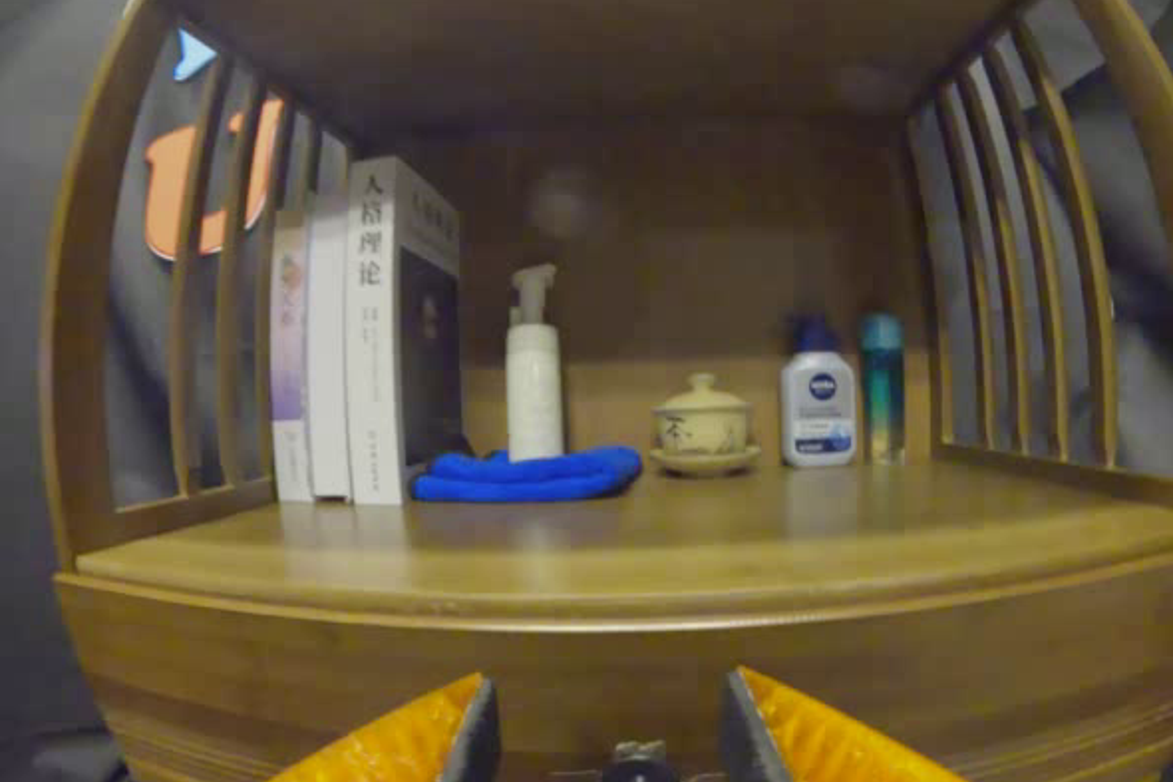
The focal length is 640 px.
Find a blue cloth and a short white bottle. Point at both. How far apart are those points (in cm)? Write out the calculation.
Blue cloth: pixel (579, 474), depth ~ 43.3 cm
Short white bottle: pixel (818, 394), depth ~ 52.7 cm
Difference across the image ~ 20.7 cm
Depth difference = 52.7 - 43.3 = 9.4 cm
Straight-line distance = sqrt(difference across the image**2 + depth difference**2) = sqrt(20.7**2 + 9.4**2) = 22.7 cm
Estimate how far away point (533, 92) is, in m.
0.500
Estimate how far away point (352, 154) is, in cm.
55.0
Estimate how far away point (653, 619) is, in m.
0.196
